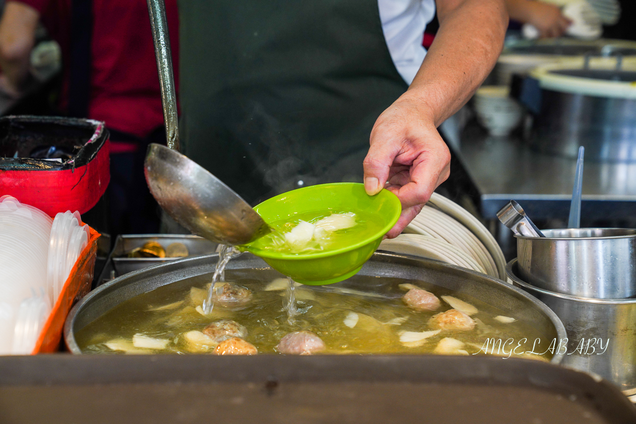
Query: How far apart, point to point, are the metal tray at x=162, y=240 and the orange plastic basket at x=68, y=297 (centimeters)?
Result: 28.8 centimeters.
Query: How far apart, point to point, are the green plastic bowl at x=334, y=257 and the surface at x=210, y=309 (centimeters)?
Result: 17.1 centimeters.
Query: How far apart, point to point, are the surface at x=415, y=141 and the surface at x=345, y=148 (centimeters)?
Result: 33.4 centimeters.
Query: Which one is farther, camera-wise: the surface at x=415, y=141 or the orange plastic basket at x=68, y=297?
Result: The surface at x=415, y=141.
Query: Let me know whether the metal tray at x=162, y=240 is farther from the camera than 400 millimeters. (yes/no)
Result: Yes.
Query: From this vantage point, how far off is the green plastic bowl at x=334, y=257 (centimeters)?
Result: 65.6 centimeters.
